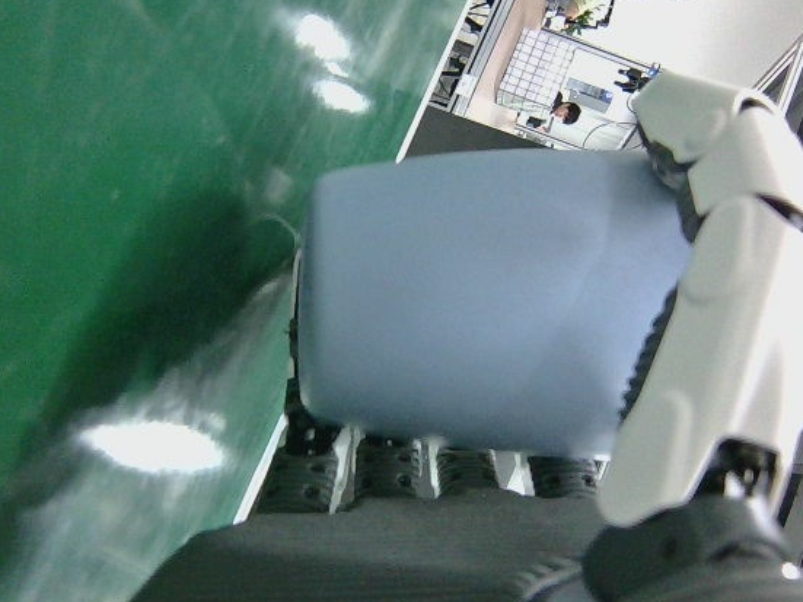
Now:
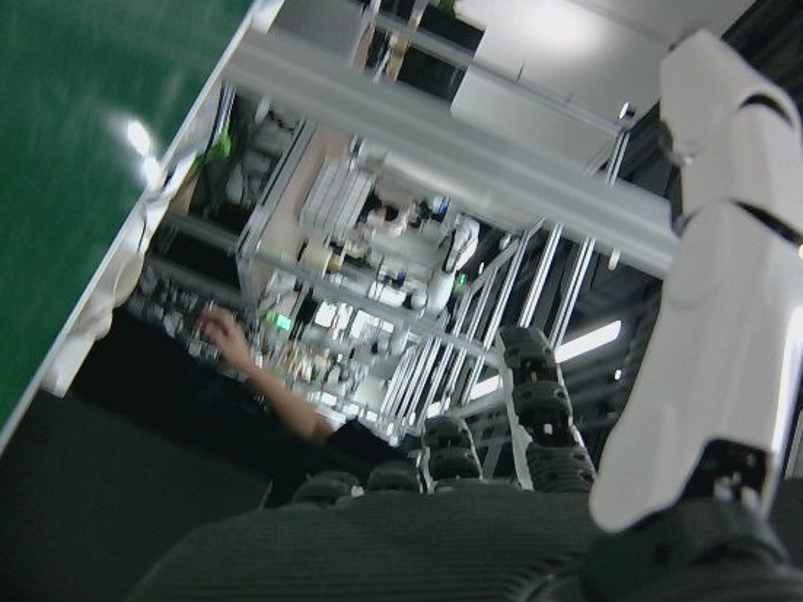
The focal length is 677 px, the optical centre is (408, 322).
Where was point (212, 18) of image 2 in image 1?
out of view
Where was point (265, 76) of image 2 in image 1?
out of view
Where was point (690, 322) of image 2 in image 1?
on the gripper
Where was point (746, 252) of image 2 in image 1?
moved
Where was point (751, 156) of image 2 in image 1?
moved
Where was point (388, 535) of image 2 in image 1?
on the gripper
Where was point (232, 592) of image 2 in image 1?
on the gripper
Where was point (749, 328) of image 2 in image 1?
moved
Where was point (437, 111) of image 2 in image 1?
out of view
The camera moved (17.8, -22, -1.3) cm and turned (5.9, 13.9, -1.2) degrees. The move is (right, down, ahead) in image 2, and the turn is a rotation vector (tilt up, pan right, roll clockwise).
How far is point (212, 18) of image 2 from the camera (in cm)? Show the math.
Same point in image 1: out of view, so can't triangulate
Depth ≈ 38.0 cm
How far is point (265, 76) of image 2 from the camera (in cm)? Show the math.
Same point in image 1: out of view, so can't triangulate
Depth ≈ 62.6 cm
